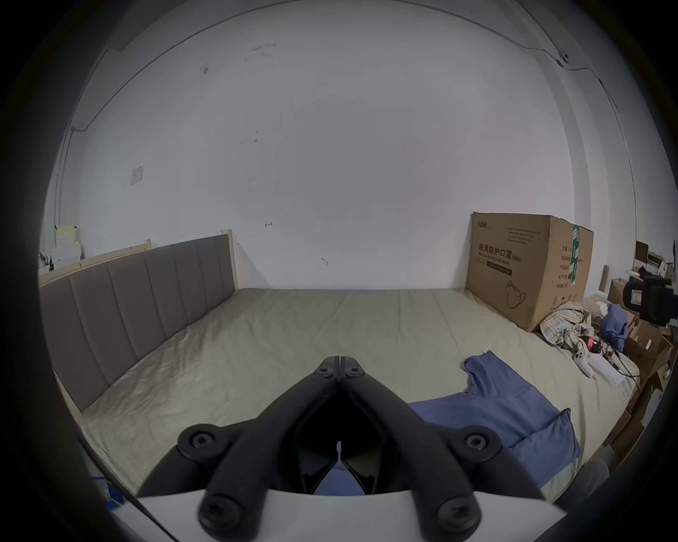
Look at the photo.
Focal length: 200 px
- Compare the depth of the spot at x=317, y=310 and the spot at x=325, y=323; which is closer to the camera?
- the spot at x=325, y=323
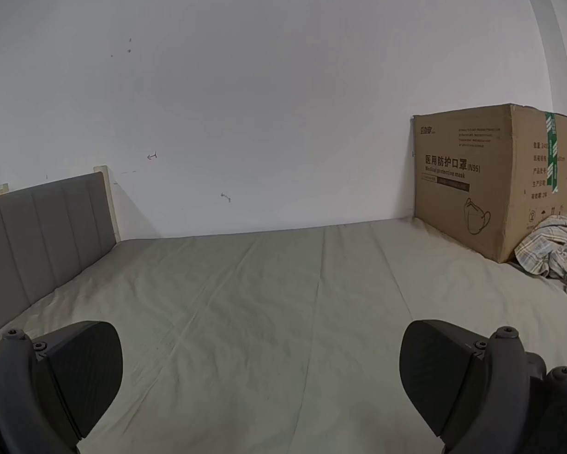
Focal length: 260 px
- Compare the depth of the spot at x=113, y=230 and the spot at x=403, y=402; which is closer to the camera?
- the spot at x=403, y=402
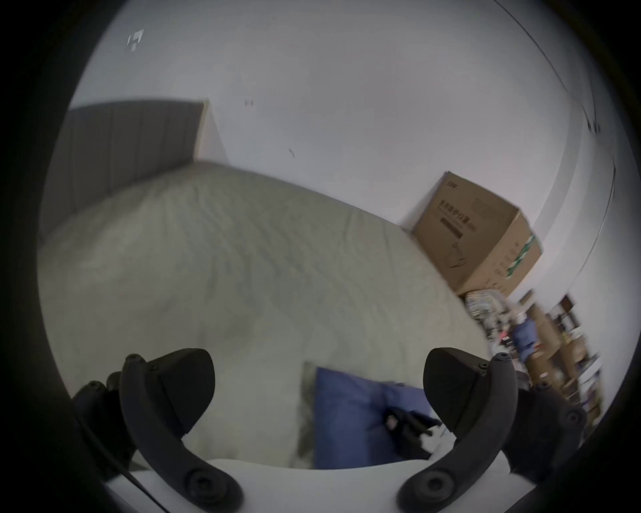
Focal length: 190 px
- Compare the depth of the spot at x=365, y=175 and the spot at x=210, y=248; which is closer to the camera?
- the spot at x=210, y=248
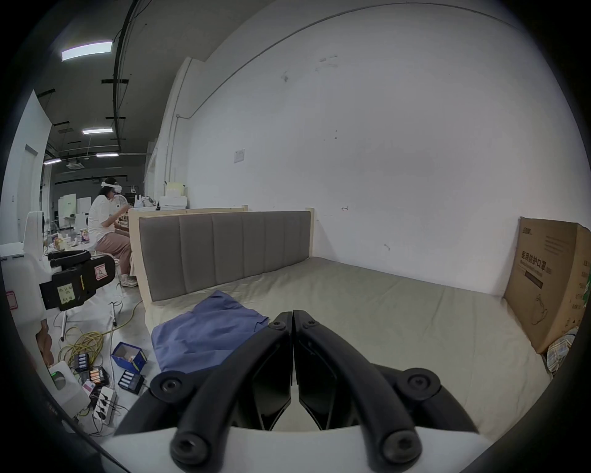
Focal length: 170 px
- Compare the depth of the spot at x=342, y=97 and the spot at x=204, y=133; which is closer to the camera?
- the spot at x=342, y=97
